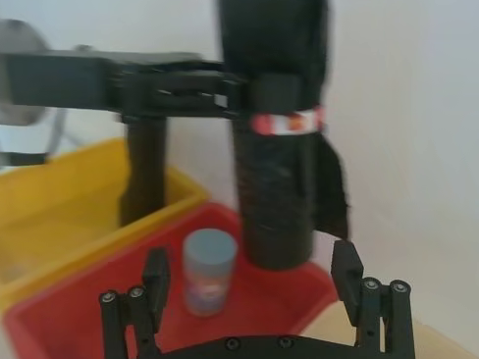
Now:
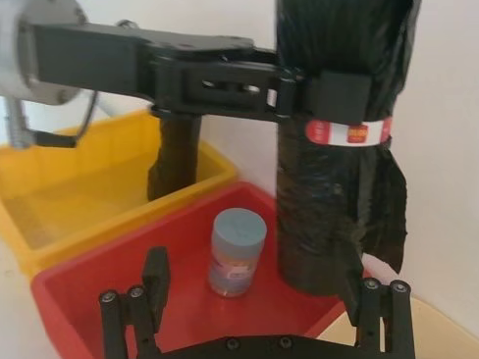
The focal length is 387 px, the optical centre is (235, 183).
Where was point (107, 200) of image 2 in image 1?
[78, 230]
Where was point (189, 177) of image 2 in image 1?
[158, 201]
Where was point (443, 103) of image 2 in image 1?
[386, 117]
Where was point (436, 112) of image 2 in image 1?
[381, 125]
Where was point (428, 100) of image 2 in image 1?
[373, 115]
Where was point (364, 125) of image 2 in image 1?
moved
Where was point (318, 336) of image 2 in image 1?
hidden
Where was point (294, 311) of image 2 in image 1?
[269, 324]
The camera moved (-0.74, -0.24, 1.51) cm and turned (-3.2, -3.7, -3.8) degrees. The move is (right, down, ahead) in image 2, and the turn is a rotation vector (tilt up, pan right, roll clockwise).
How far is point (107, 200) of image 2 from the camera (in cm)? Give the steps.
Match in image 1: (78, 230)
Lens distortion: small
With the camera's turn undone = (78, 230) rotated by (3.2, 3.7, 3.8) degrees = (105, 198)
Shift in x = 105 − 107 = -2 px, too small to triangulate
Estimated depth ≈ 46.7 cm
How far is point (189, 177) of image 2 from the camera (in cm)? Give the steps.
Match in image 1: (158, 201)
Lens distortion: small
With the camera's turn undone = (158, 201) rotated by (3.2, 3.7, 3.8) degrees = (183, 175)
Shift in x = 183 − 189 = -6 px, too small to triangulate
Estimated depth ≈ 43.7 cm
